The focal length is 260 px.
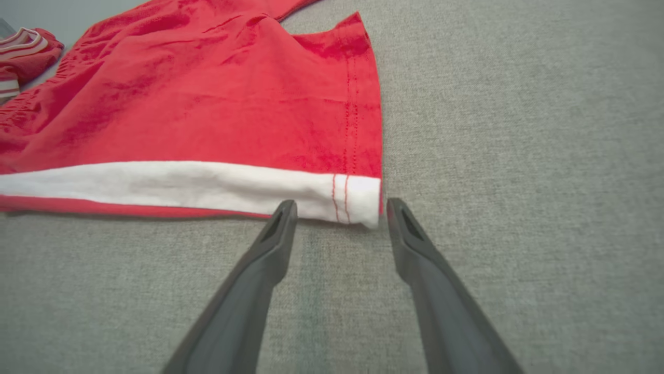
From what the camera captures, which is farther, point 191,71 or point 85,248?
point 191,71

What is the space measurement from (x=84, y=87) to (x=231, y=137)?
12.5 cm

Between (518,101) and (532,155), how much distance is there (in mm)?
32

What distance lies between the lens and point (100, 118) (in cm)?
16.6

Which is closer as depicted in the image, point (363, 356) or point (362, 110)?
point (363, 356)

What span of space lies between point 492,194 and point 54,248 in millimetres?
233

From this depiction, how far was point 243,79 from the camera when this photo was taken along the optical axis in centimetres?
16.4

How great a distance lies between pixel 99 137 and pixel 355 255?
186mm

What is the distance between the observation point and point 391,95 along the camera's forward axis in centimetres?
13.7

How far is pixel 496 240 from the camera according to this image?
0.096 m

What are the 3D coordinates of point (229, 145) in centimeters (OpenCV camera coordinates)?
(-5.6, -2.2, 13.8)

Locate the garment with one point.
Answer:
[358, 200]

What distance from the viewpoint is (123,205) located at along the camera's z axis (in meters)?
0.133

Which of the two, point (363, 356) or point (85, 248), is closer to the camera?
point (363, 356)

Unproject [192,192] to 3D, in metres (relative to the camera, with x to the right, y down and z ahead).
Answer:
(-0.070, 0.004, 0.126)

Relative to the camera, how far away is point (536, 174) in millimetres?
103

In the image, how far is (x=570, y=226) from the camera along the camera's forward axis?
9.2 centimetres

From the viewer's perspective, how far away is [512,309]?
0.087 metres
